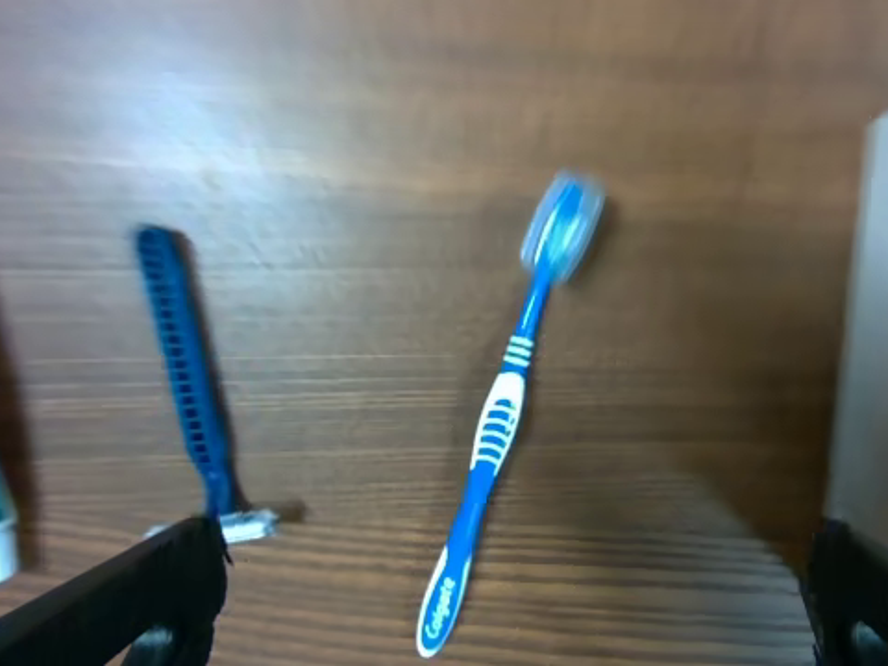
[request] Which direction, right or left, would you tug the blue razor at x=184, y=380 to get it farther from the middle of the image?
[reply] left
[request] Someone directly behind the camera, looking where it looks, wants to face the blue razor at x=184, y=380. Should they turn right or left?
[reply] left
